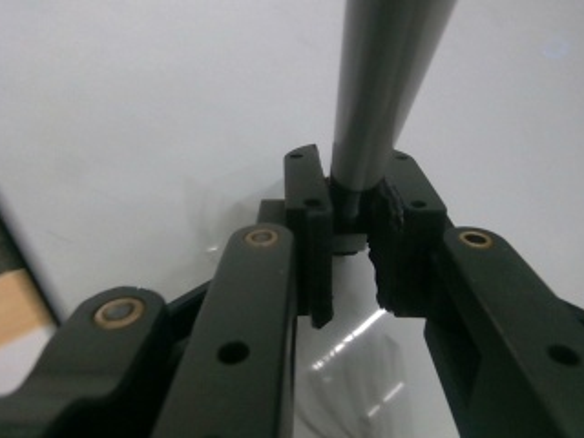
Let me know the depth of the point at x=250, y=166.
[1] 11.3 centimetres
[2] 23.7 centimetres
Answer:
1
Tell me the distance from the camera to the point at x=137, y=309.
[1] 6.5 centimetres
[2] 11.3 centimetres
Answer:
1
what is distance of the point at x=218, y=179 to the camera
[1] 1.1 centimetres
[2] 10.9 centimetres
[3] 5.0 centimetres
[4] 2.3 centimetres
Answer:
2
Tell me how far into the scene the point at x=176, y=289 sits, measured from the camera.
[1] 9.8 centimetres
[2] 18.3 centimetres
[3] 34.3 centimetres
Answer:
1
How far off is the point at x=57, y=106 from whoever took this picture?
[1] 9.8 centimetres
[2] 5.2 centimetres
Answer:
1
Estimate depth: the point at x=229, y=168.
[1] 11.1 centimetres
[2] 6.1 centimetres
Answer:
1
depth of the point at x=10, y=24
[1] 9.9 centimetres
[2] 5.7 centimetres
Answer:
1
